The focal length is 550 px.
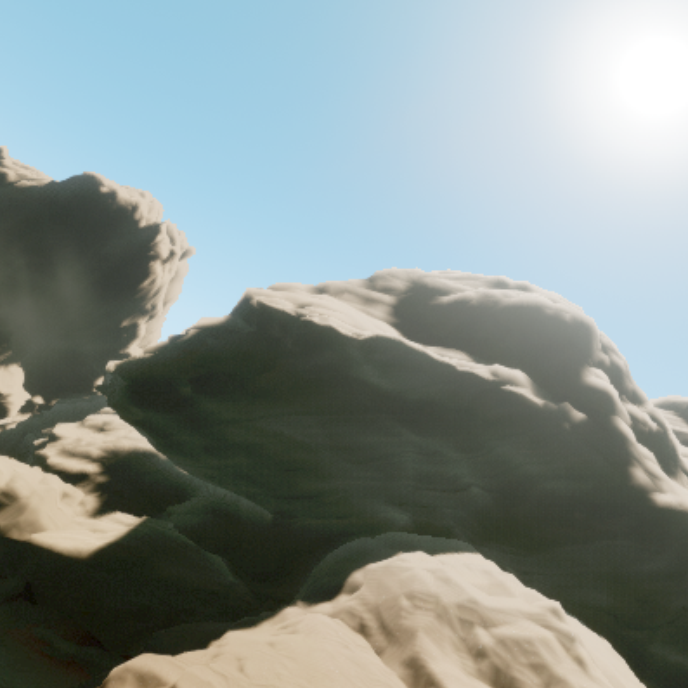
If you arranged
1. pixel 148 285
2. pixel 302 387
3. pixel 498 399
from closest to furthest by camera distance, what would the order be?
pixel 302 387
pixel 498 399
pixel 148 285

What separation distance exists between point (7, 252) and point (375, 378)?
36.6 m

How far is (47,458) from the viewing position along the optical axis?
40751mm

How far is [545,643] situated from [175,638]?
21.9 ft

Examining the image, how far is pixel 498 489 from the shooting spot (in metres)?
25.0

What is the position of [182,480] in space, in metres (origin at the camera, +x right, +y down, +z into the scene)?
(-12.47, 10.37, 42.22)

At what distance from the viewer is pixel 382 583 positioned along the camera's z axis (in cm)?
1230

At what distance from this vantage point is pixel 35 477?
37.3 m

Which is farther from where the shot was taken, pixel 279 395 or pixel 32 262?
pixel 32 262

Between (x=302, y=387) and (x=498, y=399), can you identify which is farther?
(x=498, y=399)

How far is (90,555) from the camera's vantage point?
31.9 m

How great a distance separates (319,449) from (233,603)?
1216 centimetres

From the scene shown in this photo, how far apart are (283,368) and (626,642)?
22.5 metres

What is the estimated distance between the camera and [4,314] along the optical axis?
4200cm

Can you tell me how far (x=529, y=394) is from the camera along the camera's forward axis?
22.1 meters

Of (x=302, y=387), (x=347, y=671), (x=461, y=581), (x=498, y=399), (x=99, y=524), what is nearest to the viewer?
(x=347, y=671)

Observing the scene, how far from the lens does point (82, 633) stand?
2970 cm

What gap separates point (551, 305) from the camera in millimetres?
30456

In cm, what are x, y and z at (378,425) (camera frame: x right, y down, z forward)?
(119, 304, 2197)

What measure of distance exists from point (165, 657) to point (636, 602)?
26489 millimetres

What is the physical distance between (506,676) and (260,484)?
54.2ft

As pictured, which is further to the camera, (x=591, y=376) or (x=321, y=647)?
(x=591, y=376)

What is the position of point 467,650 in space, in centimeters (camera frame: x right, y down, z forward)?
(208, 536, 1073)
